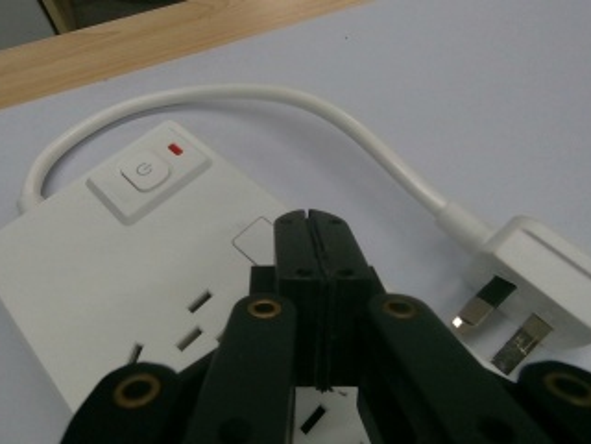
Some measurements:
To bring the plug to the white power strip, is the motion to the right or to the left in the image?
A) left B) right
A) left
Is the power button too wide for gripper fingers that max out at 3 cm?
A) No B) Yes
A) No
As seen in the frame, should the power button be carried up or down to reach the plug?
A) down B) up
A) down
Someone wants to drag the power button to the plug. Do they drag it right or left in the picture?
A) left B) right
B) right
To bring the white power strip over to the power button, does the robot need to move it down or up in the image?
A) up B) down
A) up
